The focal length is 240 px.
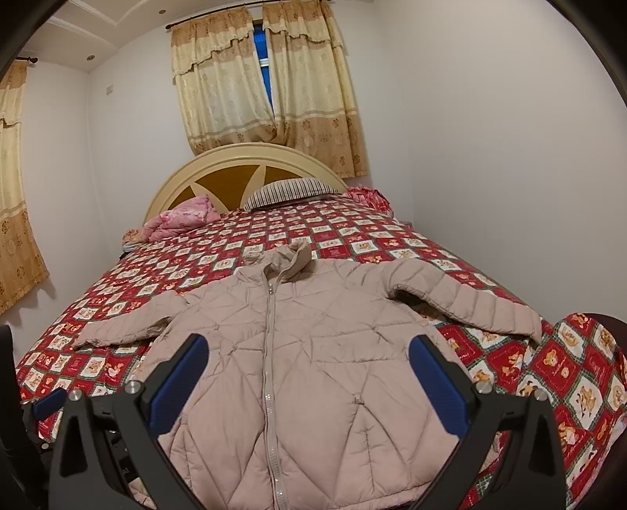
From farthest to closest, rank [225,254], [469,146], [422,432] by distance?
[469,146], [225,254], [422,432]

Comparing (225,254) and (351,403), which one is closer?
(351,403)

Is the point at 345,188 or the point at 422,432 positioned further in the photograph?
the point at 345,188

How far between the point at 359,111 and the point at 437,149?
697mm

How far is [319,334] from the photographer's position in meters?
0.333

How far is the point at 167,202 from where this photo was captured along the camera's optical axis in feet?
5.453

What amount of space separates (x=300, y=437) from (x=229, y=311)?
0.255 metres

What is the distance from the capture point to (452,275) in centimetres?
47.8

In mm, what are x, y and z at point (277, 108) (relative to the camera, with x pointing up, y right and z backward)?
(1203, -229, -1516)

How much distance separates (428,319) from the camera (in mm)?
356

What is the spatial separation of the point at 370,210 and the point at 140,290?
108.1 cm

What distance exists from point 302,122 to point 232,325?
68.65 inches

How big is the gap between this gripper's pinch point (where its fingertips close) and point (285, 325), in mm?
231

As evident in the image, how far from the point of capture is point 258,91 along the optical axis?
144.7cm

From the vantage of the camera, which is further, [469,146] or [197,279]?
[469,146]

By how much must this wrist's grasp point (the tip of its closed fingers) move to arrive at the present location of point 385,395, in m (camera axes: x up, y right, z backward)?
(-0.101, 0.083, -0.093)

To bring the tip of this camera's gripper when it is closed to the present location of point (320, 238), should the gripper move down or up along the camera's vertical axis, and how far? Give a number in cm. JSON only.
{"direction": "up", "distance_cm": 14.0}

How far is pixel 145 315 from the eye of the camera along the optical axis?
422mm

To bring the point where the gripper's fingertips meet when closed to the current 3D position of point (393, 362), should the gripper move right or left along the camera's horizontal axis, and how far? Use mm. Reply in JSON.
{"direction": "right", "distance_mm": 101}

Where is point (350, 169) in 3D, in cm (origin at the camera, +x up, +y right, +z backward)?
(77.5, 33.8, -176.3)

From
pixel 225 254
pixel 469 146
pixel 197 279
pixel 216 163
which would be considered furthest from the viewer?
pixel 216 163

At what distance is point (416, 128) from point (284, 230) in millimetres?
1426

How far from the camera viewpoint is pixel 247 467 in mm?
162

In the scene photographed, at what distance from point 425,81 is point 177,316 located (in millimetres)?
1938

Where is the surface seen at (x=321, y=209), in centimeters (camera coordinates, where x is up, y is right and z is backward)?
(31.6, 7.4, -127.8)

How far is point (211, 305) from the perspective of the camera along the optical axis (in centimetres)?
41.3

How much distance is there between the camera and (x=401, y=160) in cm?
178.2
